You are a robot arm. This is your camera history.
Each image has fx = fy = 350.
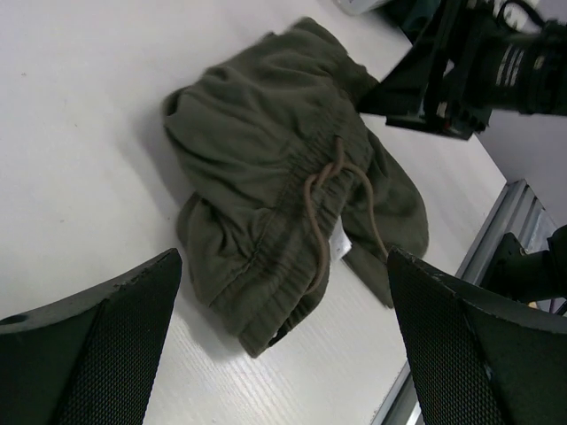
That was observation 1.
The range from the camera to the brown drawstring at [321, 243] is 24.0 cm.
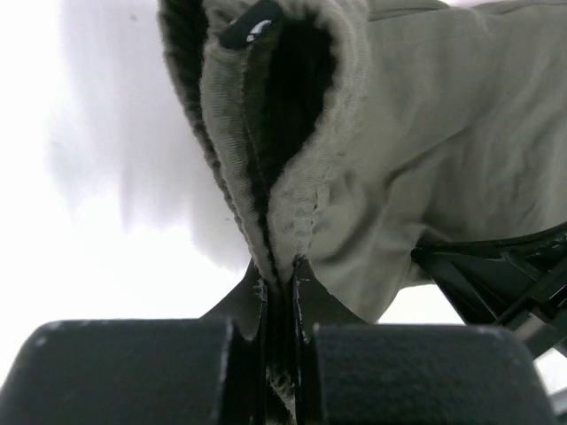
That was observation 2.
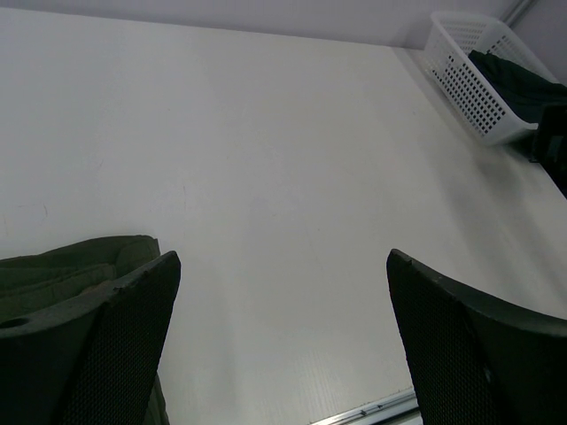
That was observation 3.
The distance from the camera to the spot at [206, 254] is 44.6 cm.
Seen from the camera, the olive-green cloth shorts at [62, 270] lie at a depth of 36.5 cm.
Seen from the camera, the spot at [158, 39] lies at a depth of 62.2 cm.
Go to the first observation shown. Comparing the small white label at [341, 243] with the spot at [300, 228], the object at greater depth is the small white label at [341, 243].
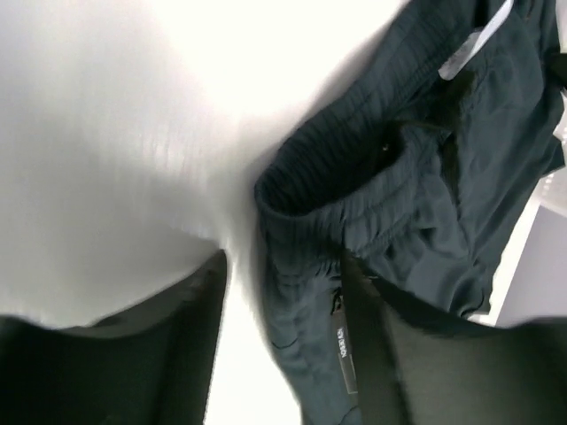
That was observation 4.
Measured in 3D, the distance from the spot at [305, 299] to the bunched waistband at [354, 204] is 5.2 cm.
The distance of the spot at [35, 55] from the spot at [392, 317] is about 11.1 cm.
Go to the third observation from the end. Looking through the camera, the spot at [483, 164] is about 29.3 cm away.
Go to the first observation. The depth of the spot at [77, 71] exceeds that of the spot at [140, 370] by 15.1 cm.
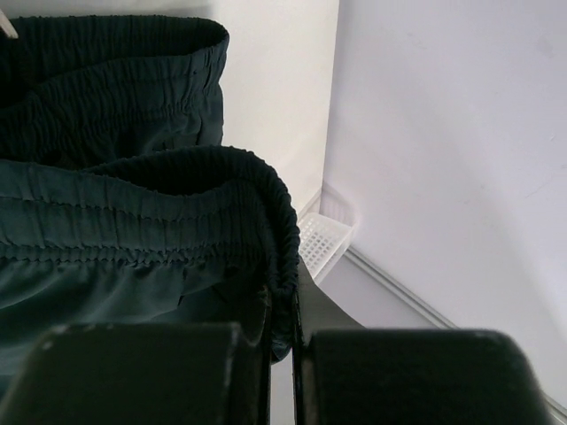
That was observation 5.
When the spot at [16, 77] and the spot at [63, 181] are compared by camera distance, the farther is the spot at [16, 77].
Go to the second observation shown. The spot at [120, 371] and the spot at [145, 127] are 18.2 cm apart.
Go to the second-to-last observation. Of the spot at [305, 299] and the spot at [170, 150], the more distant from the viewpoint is the spot at [305, 299].
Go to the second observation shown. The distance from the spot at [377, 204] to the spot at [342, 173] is 4.7 cm.
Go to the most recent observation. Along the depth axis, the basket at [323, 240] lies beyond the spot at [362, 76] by 35.0 cm.
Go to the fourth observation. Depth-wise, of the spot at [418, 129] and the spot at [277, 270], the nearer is the spot at [277, 270].
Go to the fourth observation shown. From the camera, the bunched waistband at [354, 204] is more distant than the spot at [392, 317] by 6.7 cm.
